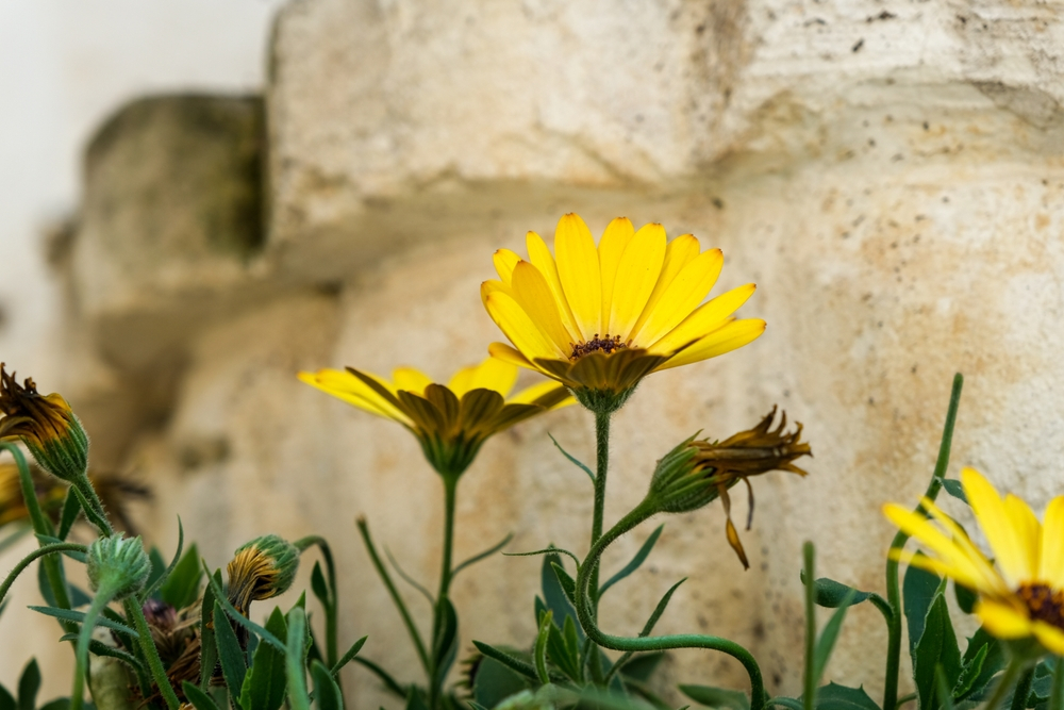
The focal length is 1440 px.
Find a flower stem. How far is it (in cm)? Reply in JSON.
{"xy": [599, 493], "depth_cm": 31.5}
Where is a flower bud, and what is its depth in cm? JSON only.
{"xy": [725, 471], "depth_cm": 29.8}
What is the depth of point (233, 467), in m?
0.54
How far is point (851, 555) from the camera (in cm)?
38.1
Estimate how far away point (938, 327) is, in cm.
37.3
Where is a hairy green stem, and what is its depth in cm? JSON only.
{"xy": [394, 593], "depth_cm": 38.4}
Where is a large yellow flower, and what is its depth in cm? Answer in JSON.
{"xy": [613, 306], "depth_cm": 32.4}
